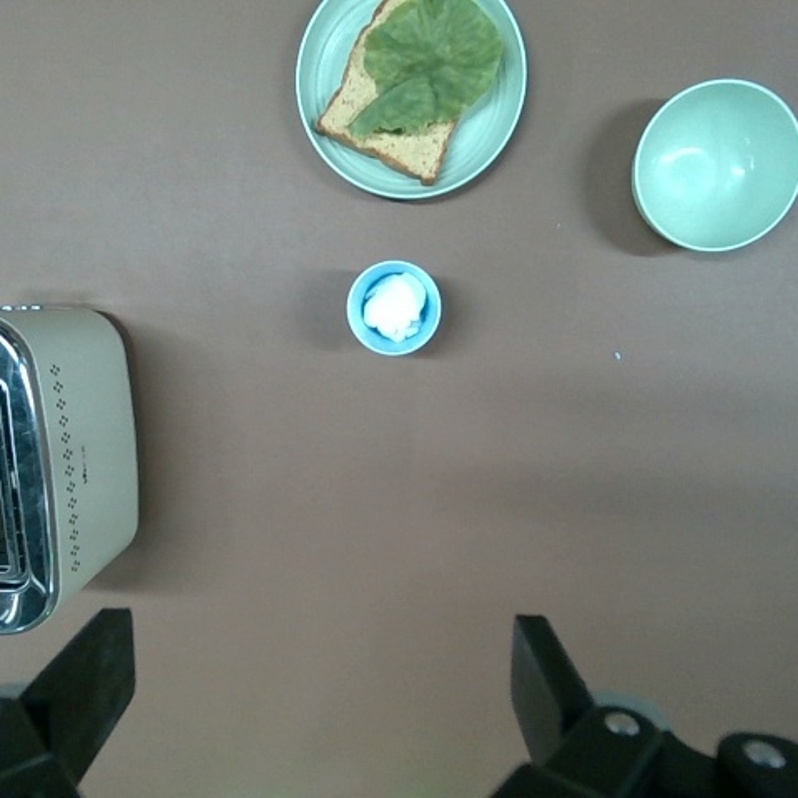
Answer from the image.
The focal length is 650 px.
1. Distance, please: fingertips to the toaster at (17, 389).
around 38.7 centimetres
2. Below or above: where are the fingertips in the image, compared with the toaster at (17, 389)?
below
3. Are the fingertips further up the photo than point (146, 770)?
yes
